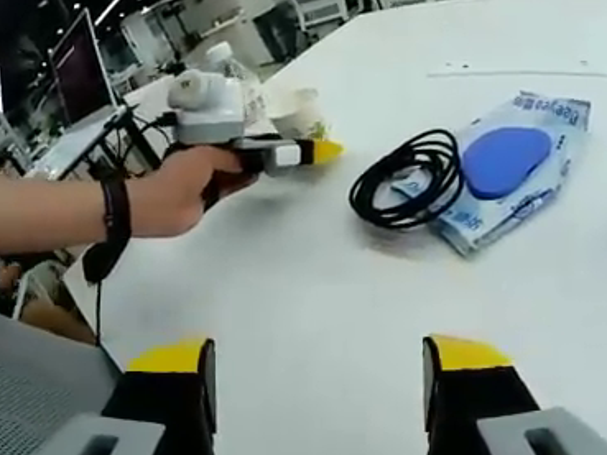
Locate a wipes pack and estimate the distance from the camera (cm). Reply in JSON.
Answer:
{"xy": [510, 160], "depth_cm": 27.1}

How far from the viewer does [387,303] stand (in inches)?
9.66

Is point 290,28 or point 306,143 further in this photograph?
point 290,28

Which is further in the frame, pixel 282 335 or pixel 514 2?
pixel 514 2

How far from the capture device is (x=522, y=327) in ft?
0.602

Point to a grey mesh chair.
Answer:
(0,447)

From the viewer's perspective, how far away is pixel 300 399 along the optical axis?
21.7cm

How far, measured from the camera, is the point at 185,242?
41.9 centimetres

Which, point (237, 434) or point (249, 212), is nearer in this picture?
point (237, 434)

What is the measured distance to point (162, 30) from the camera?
450.6cm

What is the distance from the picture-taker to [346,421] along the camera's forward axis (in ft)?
0.636

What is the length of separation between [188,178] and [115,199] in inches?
2.76

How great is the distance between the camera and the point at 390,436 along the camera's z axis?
0.575ft

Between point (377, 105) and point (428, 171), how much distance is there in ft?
0.675

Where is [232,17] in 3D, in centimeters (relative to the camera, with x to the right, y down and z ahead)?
(-106.6, -303.3, 433.3)

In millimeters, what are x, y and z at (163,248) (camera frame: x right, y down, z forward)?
(-183, 31, 432)

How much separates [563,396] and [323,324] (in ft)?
0.580

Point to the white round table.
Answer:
[510, 349]

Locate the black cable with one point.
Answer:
(407, 181)

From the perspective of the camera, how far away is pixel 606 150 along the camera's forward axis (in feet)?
0.764

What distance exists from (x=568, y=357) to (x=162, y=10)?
586.1cm
